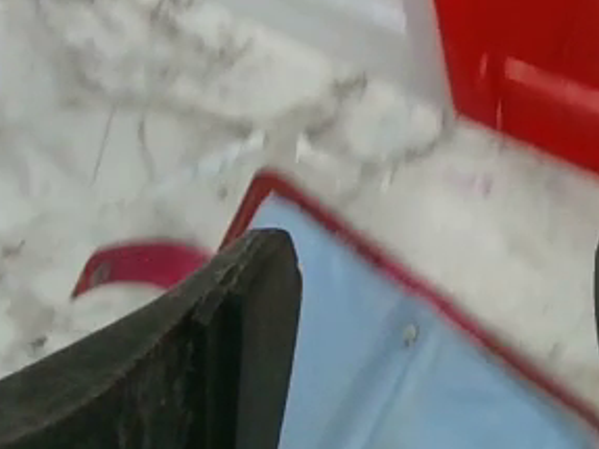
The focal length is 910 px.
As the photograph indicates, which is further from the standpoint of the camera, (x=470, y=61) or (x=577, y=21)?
(x=577, y=21)

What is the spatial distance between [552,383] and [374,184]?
0.085m

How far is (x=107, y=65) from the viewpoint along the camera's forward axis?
0.373 metres

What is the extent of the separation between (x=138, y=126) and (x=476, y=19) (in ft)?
0.604

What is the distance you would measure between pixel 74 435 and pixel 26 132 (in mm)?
345

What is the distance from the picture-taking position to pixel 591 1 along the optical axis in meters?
0.247

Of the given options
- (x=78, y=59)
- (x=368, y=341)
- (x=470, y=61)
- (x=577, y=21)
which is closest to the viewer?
(x=470, y=61)

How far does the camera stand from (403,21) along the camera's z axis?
0.248 metres

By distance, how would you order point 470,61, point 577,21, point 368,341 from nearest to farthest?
point 470,61 < point 577,21 < point 368,341

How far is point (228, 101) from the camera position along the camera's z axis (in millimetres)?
336

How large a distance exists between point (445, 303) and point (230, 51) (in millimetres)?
124

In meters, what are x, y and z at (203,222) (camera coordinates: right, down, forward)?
(-0.033, -0.001, 0.343)

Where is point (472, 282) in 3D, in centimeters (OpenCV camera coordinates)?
(5.4, 1.8, 27.7)

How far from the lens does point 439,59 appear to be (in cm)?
22.9

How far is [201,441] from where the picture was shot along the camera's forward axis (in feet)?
0.332

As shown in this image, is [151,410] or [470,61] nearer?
[151,410]

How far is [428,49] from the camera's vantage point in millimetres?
229

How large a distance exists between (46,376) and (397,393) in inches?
7.94

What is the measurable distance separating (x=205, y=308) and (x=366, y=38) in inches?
6.54

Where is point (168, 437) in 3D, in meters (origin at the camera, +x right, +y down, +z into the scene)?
(-0.012, 0.020, 0.092)

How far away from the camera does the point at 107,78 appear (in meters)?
0.373

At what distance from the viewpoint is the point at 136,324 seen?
108 mm

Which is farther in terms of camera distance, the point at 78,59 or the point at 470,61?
the point at 78,59
